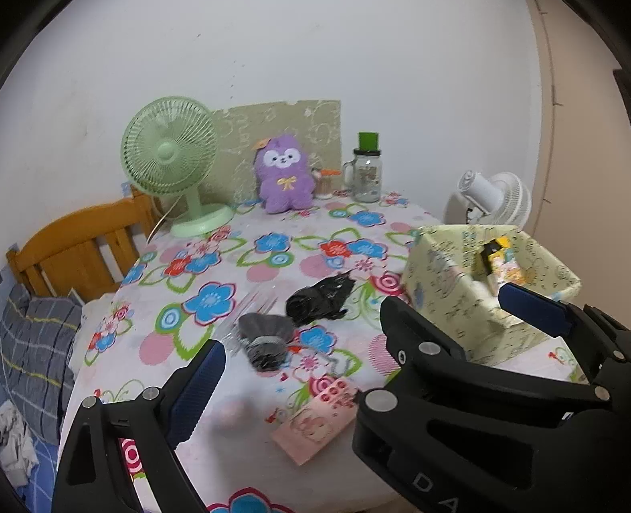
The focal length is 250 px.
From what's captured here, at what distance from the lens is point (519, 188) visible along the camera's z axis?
0.58 meters

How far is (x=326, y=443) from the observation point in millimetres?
157

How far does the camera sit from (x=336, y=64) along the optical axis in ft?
1.80

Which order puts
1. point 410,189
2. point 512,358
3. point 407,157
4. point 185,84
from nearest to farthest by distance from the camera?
1. point 512,358
2. point 185,84
3. point 407,157
4. point 410,189

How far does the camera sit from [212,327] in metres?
0.29

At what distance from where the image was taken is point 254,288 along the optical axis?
1.149 feet

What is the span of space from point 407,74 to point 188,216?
2.560 ft

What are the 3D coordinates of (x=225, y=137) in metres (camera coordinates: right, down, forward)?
(-0.248, -0.336, 0.601)

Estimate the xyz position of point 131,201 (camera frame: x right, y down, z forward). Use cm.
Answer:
(-53.7, -17.1, 56.4)

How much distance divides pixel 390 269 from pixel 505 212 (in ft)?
1.96

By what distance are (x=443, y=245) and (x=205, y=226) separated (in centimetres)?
49.5

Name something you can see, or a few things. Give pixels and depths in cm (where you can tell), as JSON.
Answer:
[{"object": "white fan", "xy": [491, 199], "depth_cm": 66.4}, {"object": "cream fabric basket", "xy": [447, 291], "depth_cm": 21.2}, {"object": "green desk fan", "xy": [172, 163], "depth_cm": 40.1}, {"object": "purple plush toy", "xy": [284, 175], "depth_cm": 57.6}, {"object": "pink packet", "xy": [316, 423], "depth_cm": 17.3}, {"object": "wooden headboard", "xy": [74, 243]}]

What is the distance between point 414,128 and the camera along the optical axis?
690 mm

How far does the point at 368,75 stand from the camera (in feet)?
1.90

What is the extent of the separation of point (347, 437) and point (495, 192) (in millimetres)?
854

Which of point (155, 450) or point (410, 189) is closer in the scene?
point (155, 450)

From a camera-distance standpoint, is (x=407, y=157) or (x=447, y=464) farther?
(x=407, y=157)

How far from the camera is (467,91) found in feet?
2.07
